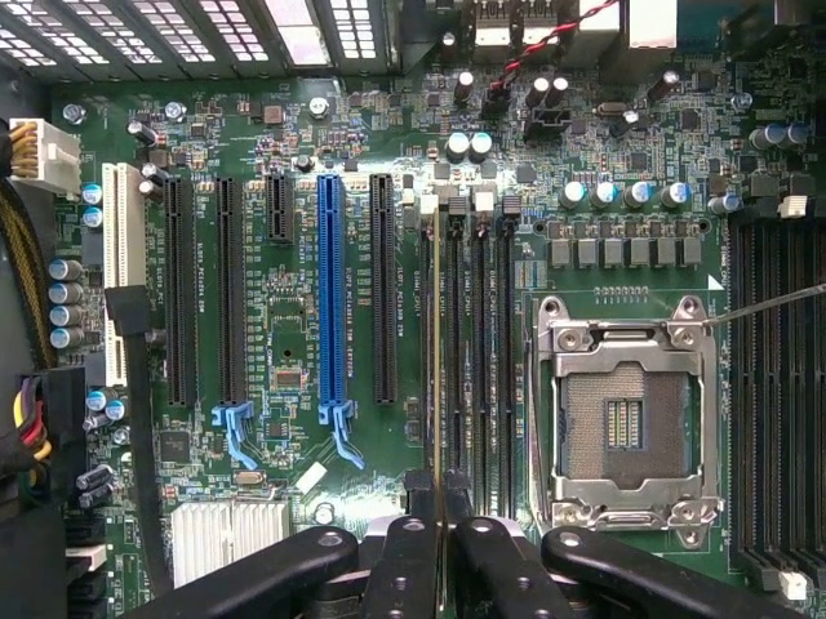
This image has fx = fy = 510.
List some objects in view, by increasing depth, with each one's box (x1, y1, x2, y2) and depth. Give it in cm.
1. black flat cable: [105, 285, 173, 597]; 18.8 cm
2. white power connector: [9, 119, 81, 197]; 19.0 cm
3. blue expansion slot: [316, 174, 364, 469]; 19.3 cm
4. white expansion slot: [102, 162, 146, 387]; 19.4 cm
5. green computer motherboard: [53, 53, 822, 616]; 19.8 cm
6. silver heatsink: [172, 502, 289, 587]; 19.8 cm
7. black expansion slot: [266, 173, 294, 245]; 19.9 cm
8. black expansion slot: [369, 174, 398, 404]; 19.9 cm
9. black expansion slot: [217, 178, 247, 405]; 20.1 cm
10. black memory slot: [755, 227, 783, 569]; 20.2 cm
11. black memory slot: [777, 223, 812, 561]; 20.3 cm
12. silver CPU socket: [530, 297, 723, 549]; 20.3 cm
13. black memory slot: [444, 217, 467, 471]; 20.4 cm
14. black expansion slot: [730, 217, 826, 592]; 20.4 cm
15. black memory slot: [164, 178, 197, 406]; 20.4 cm
16. black memory slot: [496, 218, 516, 518]; 20.4 cm
17. black memory slot: [470, 223, 492, 513]; 20.4 cm
18. black memory slot: [418, 223, 434, 469]; 20.5 cm

